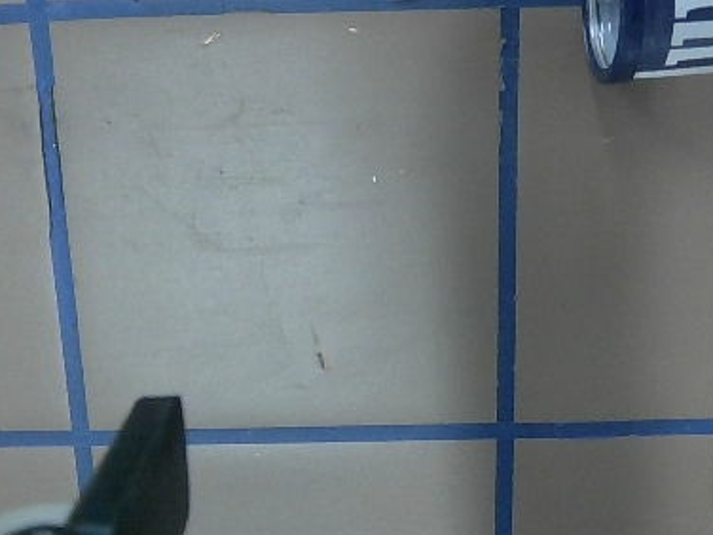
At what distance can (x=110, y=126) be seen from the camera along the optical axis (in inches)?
18.14

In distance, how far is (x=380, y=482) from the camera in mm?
518

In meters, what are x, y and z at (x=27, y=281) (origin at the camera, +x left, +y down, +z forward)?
(0.178, 0.007, 0.489)

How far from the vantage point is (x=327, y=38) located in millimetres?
443

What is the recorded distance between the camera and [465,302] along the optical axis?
1.585 ft

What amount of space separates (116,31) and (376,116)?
139 millimetres

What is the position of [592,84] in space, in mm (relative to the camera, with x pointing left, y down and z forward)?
(-121, -93, 444)

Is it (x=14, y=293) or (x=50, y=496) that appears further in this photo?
(x=50, y=496)

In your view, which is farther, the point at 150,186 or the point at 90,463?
the point at 90,463

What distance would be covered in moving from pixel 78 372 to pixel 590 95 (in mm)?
316

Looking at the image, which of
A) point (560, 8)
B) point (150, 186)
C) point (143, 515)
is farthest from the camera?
point (150, 186)

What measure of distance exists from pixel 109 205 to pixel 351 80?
145 millimetres

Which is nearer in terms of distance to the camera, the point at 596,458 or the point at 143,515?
the point at 143,515

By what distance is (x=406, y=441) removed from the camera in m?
0.510

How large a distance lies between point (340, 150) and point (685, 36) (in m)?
0.180

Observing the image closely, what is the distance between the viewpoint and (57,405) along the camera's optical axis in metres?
0.511

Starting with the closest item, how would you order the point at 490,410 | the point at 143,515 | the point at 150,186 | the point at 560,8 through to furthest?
the point at 143,515
the point at 560,8
the point at 150,186
the point at 490,410

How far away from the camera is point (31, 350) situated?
0.502 meters

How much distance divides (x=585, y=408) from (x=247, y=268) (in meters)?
0.203

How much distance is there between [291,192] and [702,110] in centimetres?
21.7

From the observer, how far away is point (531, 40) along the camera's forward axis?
0.439 meters

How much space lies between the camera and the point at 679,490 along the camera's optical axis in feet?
1.682

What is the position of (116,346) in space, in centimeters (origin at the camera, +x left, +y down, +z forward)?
(13.2, 4.3, 49.9)
